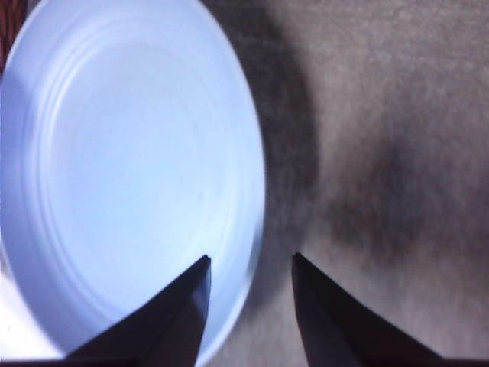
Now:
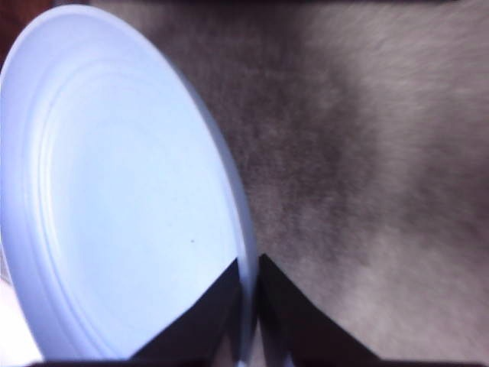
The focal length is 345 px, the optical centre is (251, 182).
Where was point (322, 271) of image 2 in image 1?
hidden
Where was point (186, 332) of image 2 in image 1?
on the gripper
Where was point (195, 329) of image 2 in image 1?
on the gripper
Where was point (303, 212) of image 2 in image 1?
[299, 205]
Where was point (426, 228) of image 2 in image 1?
[439, 232]
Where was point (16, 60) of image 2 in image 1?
out of view
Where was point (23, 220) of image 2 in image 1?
out of view
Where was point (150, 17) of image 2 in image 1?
out of view
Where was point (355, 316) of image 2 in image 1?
hidden
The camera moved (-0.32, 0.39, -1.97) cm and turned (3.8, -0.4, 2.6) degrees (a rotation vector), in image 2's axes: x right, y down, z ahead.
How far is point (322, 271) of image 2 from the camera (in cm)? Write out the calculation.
In image 1: hidden, so can't triangulate
Depth ≈ 15.7 cm
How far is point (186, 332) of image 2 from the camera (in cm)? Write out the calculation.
In image 1: it moves with the camera, so can't triangulate
Depth ≈ 7.4 cm
